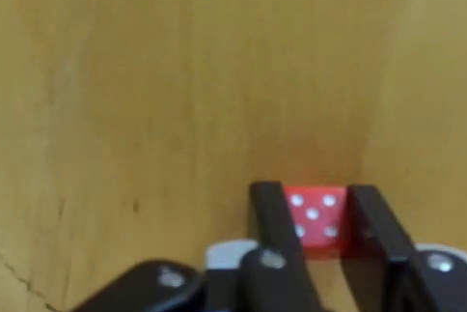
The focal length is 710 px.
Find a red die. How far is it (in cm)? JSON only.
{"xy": [318, 202], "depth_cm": 16.8}
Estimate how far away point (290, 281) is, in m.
0.120
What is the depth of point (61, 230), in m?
0.184
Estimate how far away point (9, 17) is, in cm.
17.0
